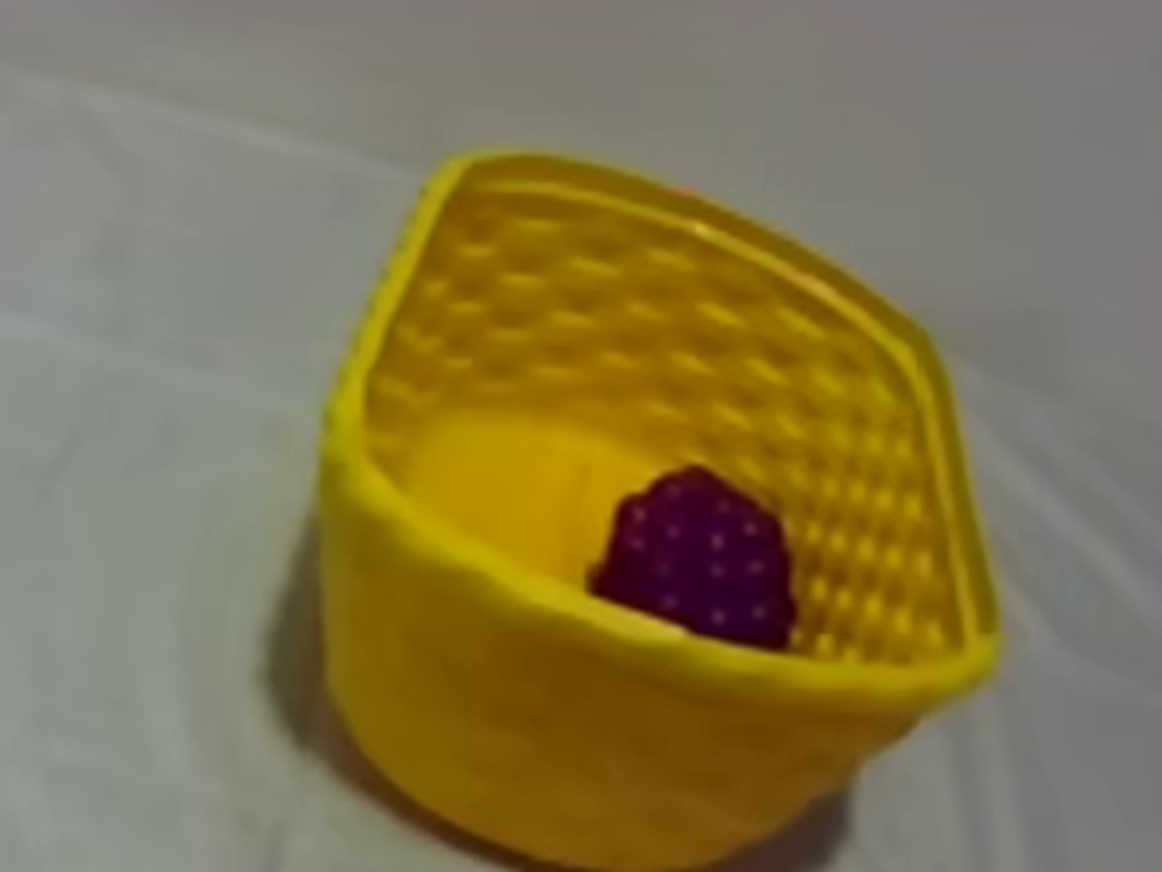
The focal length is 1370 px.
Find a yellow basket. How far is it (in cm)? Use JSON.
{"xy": [607, 330], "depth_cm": 47.2}
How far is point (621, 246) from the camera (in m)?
0.450
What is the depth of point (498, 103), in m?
0.586
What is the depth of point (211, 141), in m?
0.569
